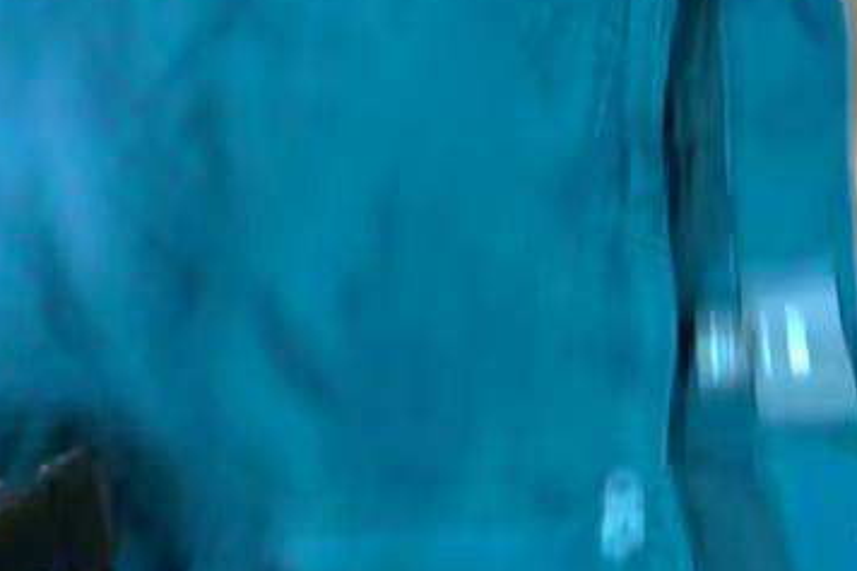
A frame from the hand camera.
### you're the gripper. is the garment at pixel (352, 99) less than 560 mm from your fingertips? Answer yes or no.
yes

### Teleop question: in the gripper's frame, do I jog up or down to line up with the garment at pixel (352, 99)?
down

